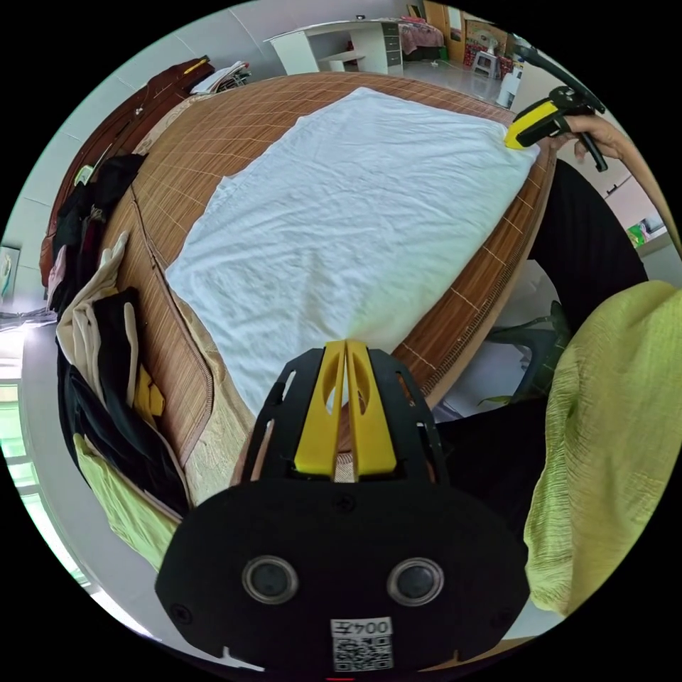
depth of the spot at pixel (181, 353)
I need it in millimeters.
246 mm
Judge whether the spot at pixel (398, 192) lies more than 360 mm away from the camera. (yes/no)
no
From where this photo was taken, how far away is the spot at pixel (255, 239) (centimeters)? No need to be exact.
21 cm
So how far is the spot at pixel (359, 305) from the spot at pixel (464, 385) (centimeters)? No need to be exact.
70 cm
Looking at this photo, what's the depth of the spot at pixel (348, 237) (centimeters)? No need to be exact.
18 cm
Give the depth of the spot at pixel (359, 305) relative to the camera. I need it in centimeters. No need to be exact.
17 cm
